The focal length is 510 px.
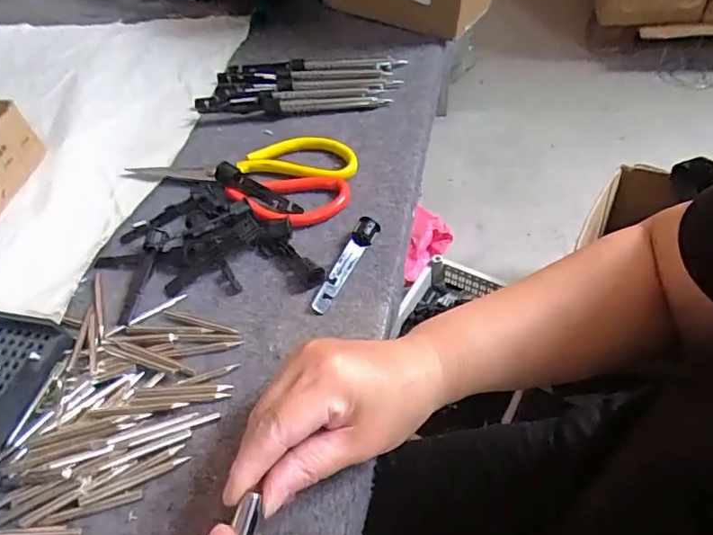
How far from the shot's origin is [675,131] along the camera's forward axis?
1553mm

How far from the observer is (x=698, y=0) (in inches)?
55.36

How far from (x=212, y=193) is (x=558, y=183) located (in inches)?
45.89

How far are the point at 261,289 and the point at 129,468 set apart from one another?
5.69 inches

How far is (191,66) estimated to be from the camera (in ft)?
1.942

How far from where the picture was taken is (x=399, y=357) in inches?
10.71

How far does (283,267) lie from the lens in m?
0.386

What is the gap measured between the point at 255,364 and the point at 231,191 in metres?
0.167

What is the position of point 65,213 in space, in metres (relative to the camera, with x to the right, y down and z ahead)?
(-0.258, -0.048, 0.442)

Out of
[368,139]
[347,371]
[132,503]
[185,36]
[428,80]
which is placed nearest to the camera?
[347,371]

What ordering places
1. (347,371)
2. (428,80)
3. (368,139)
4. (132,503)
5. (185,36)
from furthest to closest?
(185,36) > (428,80) > (368,139) > (132,503) > (347,371)

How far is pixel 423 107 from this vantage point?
1.679 feet

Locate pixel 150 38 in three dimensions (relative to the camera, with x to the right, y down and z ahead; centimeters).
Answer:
(-26.2, -29.2, 63.8)

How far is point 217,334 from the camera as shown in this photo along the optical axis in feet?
1.142

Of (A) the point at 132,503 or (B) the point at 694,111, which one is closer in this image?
(A) the point at 132,503

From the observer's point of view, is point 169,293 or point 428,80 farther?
point 428,80

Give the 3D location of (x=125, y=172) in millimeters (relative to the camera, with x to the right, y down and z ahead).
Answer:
(-218, -90, 473)

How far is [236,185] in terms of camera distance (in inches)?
17.05

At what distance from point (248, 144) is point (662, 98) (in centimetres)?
150.4

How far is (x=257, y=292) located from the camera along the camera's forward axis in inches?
14.68

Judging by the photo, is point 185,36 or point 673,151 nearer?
point 185,36

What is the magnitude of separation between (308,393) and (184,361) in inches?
5.40

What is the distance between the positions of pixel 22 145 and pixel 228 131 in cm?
19.4
